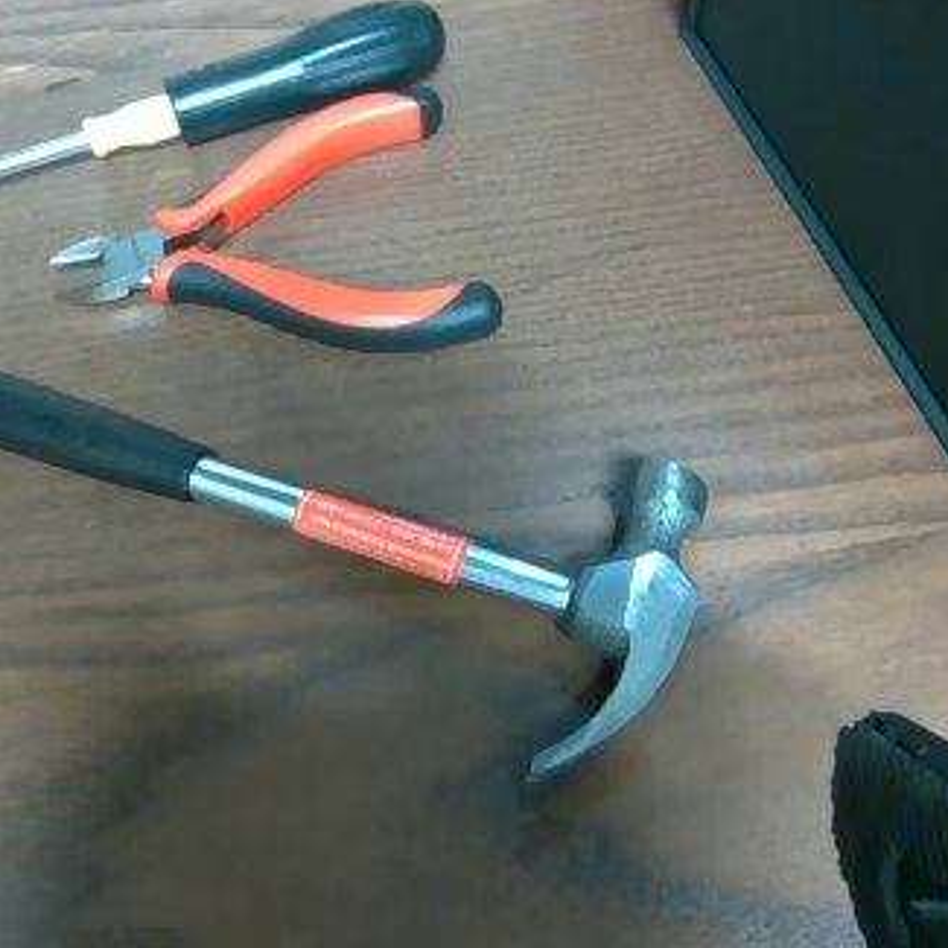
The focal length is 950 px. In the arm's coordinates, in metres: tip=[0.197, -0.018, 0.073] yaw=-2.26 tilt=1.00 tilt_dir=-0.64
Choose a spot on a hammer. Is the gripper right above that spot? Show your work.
Hammer: at (619, 608)
Where the gripper would land: (408, 857)
Offset right in the picture ≈ 0.039 m
Offset up in the picture ≈ 0.040 m
Picture right, in the arm's axes = (cos(yaw), sin(yaw)) = (cos(-2.26), sin(-2.26)) = (-0.636, -0.772)
Picture up, in the arm's axes = (-sin(yaw), cos(yaw)) = (0.772, -0.636)
Move = offset right × picture right + offset up × picture up = 0.039 × (-0.636, -0.772) + 0.040 × (0.772, -0.636) = (0.006, -0.056) m
Target = tip + move = (0.197, -0.018) + (0.006, -0.056) = (0.203, -0.074) m
Distance to move = √(0.006² + (-0.056)²) = 0.056 m
Lined up (within 0.02 m)? 0.056 ≥ 0.02, so no
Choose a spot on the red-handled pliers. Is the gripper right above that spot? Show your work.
Red-handled pliers: at (158, 261)
Where the gripper would land: (408, 857)
Offset right in the picture ≈ -0.059 m
Offset up in the picture ≈ 0.131 m
Picture right, in the arm's axes = (cos(yaw), sin(yaw)) = (cos(-2.26), sin(-2.26)) = (-0.636, -0.772)
Picture up, in the arm's axes = (-sin(yaw), cos(yaw)) = (0.772, -0.636)
Move = offset right × picture right + offset up × picture up = -0.059 × (-0.636, -0.772) + 0.131 × (0.772, -0.636) = (0.139, -0.038) m
Target = tip + move = (0.197, -0.018) + (0.139, -0.038) = (0.336, -0.056) m
Distance to move = √(0.139² + (-0.038)²) = 0.144 m
Lined up (within 0.02 m)? 0.144 ≥ 0.02, so no
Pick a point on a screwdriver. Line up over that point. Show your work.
Screwdriver: at (366, 48)
Where the gripper would land: (408, 857)
Offset right in the picture ≈ -0.009 m
Offset up in the picture ≈ 0.195 m
Picture right, in the arm's axes = (cos(yaw), sin(yaw)) = (cos(-2.26), sin(-2.26)) = (-0.636, -0.772)
Picture up, in the arm's axes = (-sin(yaw), cos(yaw)) = (0.772, -0.636)
Move = offset right × picture right + offset up × picture up = -0.009 × (-0.636, -0.772) + 0.195 × (0.772, -0.636) = (0.156, -0.117) m
Target = tip + move = (0.197, -0.018) + (0.156, -0.117) = (0.353, -0.135) m
Distance to move = √(0.156² + (-0.117)²) = 0.195 m
Already lined up (within 0.02 m)? 0.195 ≥ 0.02, so no
